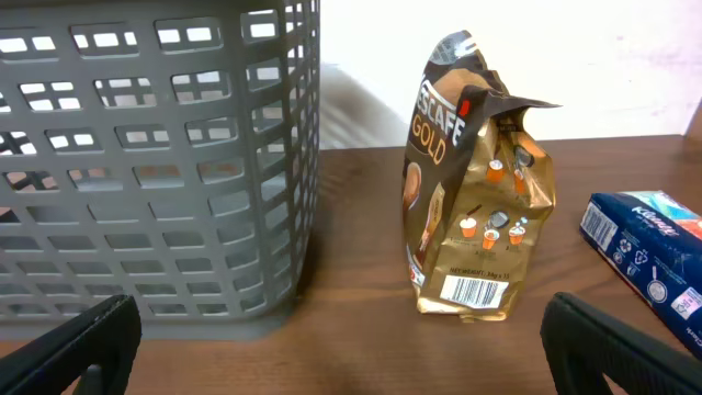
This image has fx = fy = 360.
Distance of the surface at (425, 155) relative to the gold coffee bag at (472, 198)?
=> approx. 8.2 centimetres
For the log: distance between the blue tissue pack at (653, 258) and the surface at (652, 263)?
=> approx. 0.5 centimetres
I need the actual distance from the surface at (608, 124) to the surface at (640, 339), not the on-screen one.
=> approx. 67.6 centimetres
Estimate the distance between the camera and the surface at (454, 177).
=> approx. 25.3 centimetres
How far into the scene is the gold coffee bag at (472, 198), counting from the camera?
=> approx. 24.6 centimetres
